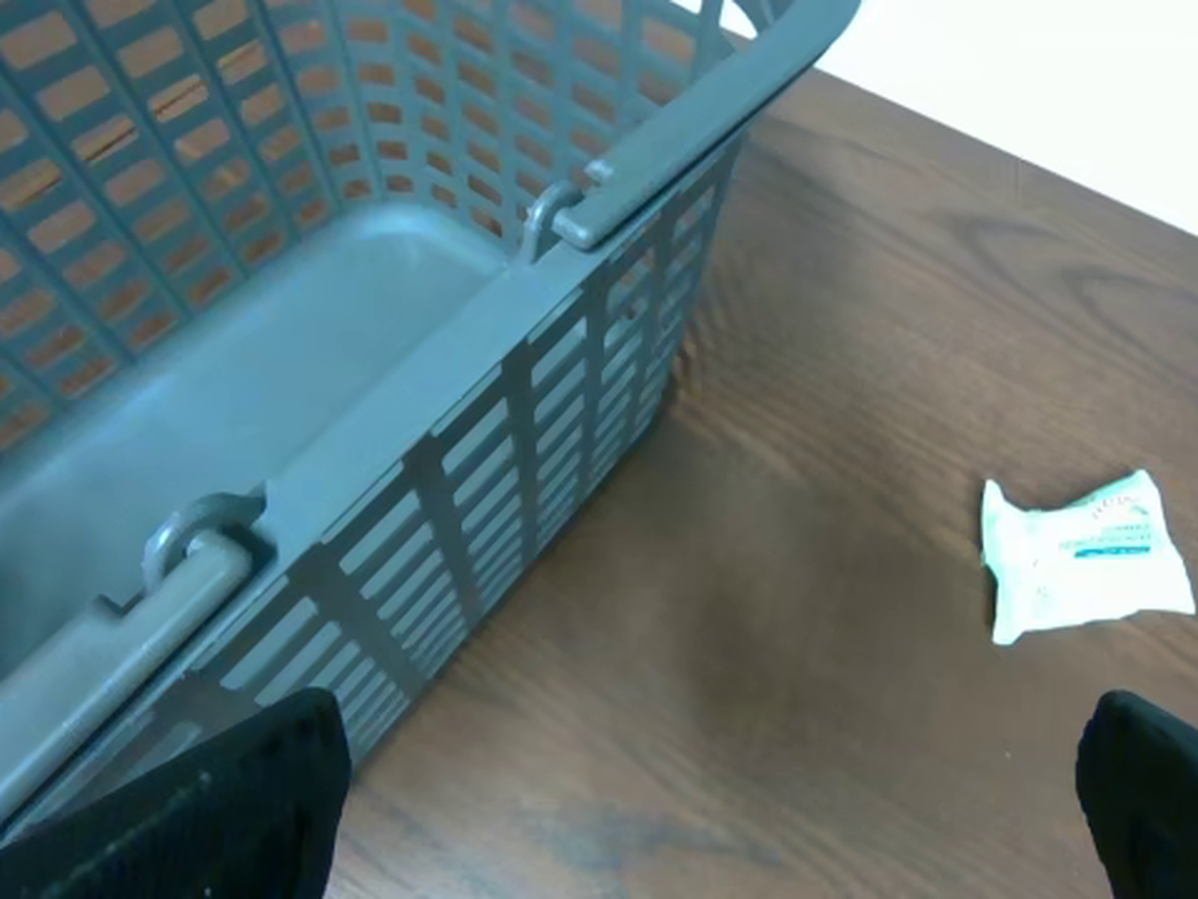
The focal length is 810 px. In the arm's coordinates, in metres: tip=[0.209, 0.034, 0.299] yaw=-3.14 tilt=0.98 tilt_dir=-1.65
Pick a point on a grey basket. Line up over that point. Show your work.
Grey basket: at (265, 428)
Going straight down, the gripper lands at: (614, 862)
Offset right in the image ≈ -0.199 m
Offset up in the image ≈ 0.201 m
Image right, in the arm's axes = (cos(yaw), sin(yaw)) = (cos(-3.14), sin(-3.14)) = (-1.000, -0.002)
Image up, in the arm's axes = (-sin(yaw), cos(yaw)) = (0.002, -1.000)
Move = offset right · image right + offset up · image up = -0.199 · (-1.000, -0.002) + 0.201 · (0.002, -1.000) = (0.199, -0.201) m
New position = tip + move = (0.209, 0.034) + (0.199, -0.201) = (0.408, -0.167) m
Length of the move = √(0.199² + (-0.201)²) = 0.283 m
Lined up already (within 0.02 m)? 0.283 ≥ 0.02, so no
